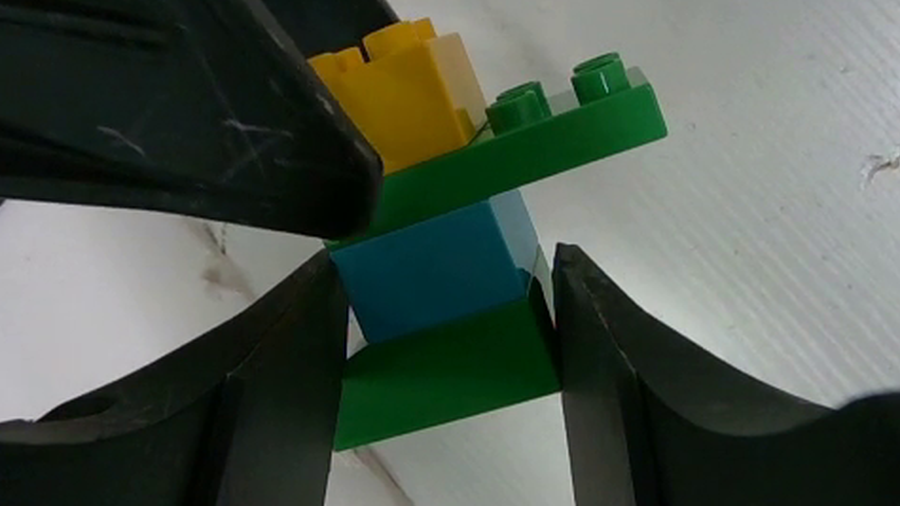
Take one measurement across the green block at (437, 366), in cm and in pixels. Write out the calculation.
Actual span ≈ 1.8 cm
Edges: (427, 329), (452, 419)
Span in the image = √((452 − 427)² + (419 − 329)²) = 93 px
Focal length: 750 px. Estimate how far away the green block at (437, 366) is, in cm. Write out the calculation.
Distance from the camera = focal length × actual span ÷ span in the image = 750 × 1.8 ÷ 93 = 14.5 cm
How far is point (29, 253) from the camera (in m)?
0.30
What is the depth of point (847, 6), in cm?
20.0
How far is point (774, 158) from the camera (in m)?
0.21
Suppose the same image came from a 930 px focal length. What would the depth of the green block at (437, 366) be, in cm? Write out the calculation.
Distance from the camera = focal length × actual span ÷ span in the image = 930 × 1.8 ÷ 93 = 18.0 cm
